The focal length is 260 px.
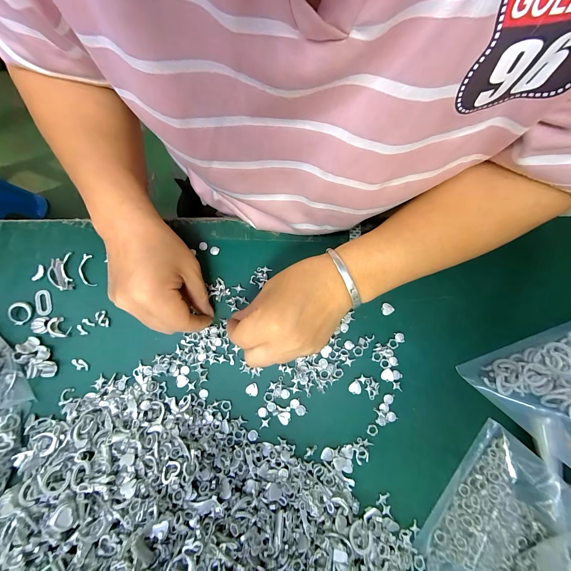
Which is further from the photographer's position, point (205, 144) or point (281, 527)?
point (281, 527)

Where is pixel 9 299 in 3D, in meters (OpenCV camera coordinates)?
(-0.293, 0.015, 0.274)

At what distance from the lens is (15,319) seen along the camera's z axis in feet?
0.884

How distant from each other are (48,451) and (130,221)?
0.753ft

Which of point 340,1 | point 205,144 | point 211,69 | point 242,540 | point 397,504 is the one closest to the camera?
point 340,1

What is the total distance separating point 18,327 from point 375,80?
0.385 metres

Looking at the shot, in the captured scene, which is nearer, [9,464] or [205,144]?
[205,144]

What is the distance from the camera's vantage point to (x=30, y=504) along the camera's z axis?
22.5 cm

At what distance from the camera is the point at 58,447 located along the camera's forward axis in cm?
24.3

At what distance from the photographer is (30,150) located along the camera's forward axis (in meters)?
0.993

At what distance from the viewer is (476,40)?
0.111 meters

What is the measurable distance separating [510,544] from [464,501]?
41 mm

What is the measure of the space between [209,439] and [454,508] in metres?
0.235

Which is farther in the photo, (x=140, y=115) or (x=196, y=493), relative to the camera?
(x=196, y=493)

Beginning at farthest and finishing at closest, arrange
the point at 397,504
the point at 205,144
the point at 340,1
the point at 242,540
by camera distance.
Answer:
the point at 397,504 > the point at 242,540 > the point at 205,144 > the point at 340,1

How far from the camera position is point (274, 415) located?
256 mm

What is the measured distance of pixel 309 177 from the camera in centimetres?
20.3

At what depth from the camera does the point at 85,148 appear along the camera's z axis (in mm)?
215

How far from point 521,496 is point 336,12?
0.379m

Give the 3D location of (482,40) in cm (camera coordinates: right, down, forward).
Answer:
(8.5, -10.5, 11.1)

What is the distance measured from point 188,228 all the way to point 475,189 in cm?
26.5

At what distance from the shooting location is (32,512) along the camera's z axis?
0.723 ft

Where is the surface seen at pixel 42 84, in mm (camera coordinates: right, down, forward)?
(-200, -165, 213)
